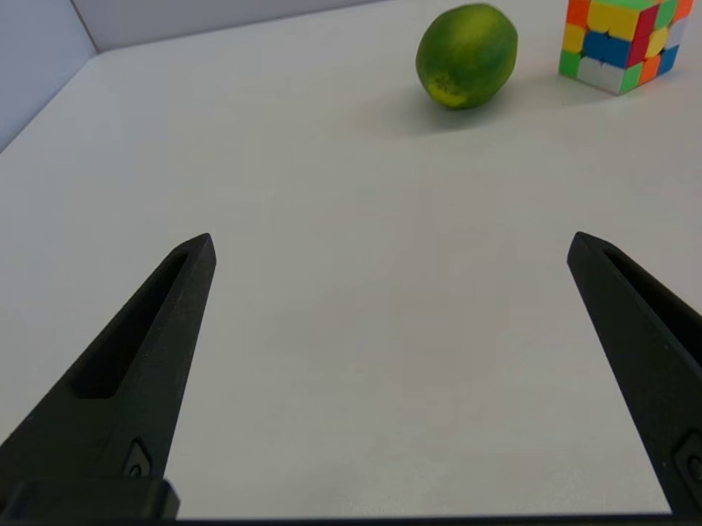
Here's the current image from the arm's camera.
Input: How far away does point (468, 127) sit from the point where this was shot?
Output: Point (468, 127) sits 32.5cm from the camera.
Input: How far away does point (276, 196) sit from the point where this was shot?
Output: Point (276, 196) sits 30.3cm from the camera.
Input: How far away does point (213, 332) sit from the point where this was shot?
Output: Point (213, 332) sits 23.0cm from the camera.
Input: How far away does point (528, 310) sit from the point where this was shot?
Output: Point (528, 310) sits 20.7cm from the camera.
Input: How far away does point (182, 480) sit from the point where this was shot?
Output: Point (182, 480) sits 17.8cm from the camera.
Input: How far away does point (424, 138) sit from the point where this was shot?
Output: Point (424, 138) sits 32.3cm from the camera.
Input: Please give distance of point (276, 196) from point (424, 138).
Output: The actual distance between point (276, 196) and point (424, 138) is close to 10.9cm.
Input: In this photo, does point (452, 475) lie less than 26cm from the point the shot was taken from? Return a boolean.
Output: true
